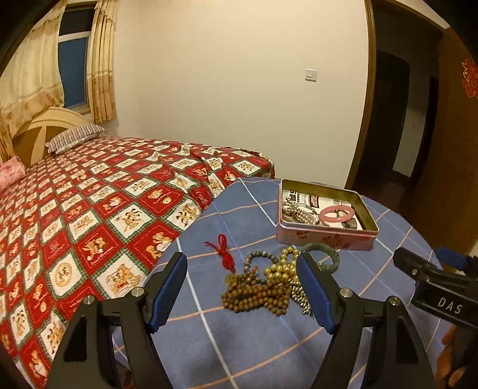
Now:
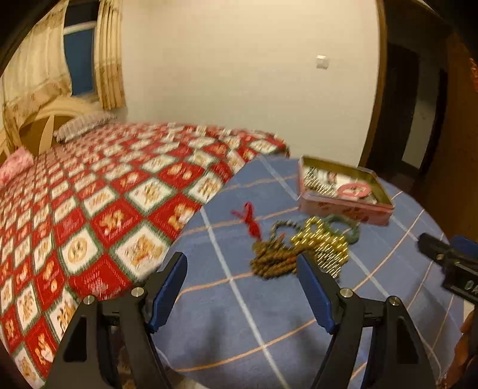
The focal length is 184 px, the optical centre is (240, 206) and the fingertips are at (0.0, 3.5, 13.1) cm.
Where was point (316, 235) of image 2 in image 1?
[291, 266]
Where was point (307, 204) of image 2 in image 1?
[284, 232]
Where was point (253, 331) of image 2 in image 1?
[221, 363]
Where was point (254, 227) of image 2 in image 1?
[227, 260]
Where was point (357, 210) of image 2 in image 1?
[338, 237]
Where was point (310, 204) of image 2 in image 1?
[287, 233]
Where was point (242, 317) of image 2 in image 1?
[211, 350]
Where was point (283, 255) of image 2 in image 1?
[254, 289]
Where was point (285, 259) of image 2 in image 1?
[257, 293]
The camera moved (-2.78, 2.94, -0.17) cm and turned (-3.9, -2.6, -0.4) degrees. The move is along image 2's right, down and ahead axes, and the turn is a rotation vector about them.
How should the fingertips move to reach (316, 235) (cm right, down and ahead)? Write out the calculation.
Match in image 1: (291, 266)
Lens distortion: too large to triangulate
Depth by eye ≈ 25.0 cm
Right of the camera ≈ 11.0 cm
Down from the camera ≈ 4.2 cm
From the fingertips = (right, down, depth) - fingertips = (11.0, 4.2, 25.0) - (0.0, 3.5, 13.1) = (11.0, 0.7, 11.9) cm
Between the fingers? no
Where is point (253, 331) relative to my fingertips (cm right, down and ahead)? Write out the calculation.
Match in image 1: (221, 363)
Lens distortion: too large to triangulate
Depth by eye ≈ 15.6 cm
Right of the camera ≈ 1.3 cm
Down from the camera ≈ 12.7 cm
From the fingertips = (right, down, depth) - fingertips = (1.3, 12.7, 15.6) - (0.0, 3.5, 13.1) = (1.3, 9.2, 2.5) cm
Between the fingers? no
